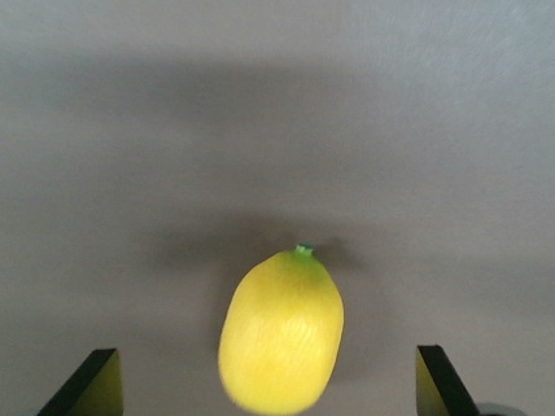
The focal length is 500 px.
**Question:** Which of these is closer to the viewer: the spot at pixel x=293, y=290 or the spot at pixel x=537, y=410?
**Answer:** The spot at pixel x=293, y=290.

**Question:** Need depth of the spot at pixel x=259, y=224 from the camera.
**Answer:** Around 28.3 centimetres.

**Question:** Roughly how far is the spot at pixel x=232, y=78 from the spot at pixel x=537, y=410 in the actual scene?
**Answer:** Around 25.5 centimetres.

